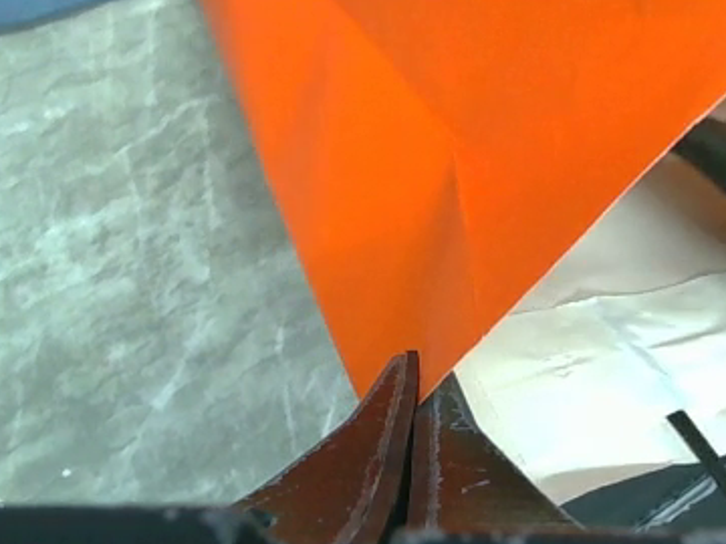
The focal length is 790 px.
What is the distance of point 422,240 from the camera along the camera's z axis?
14.8cm

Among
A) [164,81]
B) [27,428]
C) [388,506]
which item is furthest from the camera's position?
[164,81]

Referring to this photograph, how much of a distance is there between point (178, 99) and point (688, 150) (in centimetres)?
20.5

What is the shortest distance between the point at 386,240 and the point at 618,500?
315 millimetres

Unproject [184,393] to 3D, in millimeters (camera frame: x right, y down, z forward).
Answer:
(-69, 48, 320)

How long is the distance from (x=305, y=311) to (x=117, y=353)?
77mm

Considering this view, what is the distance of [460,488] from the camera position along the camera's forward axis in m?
0.084

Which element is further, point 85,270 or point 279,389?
point 279,389

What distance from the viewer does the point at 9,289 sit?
29.4cm

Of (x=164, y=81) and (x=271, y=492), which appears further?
(x=164, y=81)

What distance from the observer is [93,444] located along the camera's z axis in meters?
0.305

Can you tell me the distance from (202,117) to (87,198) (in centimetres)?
5.5

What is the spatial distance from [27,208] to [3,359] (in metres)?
0.054

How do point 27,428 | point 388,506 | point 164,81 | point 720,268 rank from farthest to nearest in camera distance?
point 164,81 → point 27,428 → point 720,268 → point 388,506

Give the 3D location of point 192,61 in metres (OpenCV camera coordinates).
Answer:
(-0.067, -0.084, 0.326)

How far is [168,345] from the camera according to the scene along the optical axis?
0.318 m

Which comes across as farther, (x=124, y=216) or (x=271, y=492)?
(x=124, y=216)

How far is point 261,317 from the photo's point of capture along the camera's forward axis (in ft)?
1.100

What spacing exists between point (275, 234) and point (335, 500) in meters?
0.262

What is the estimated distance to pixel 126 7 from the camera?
315 millimetres

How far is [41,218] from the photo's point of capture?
30.0cm

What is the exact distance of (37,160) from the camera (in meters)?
0.300

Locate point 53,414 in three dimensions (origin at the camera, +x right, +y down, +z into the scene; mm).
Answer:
(-111, 52, 300)
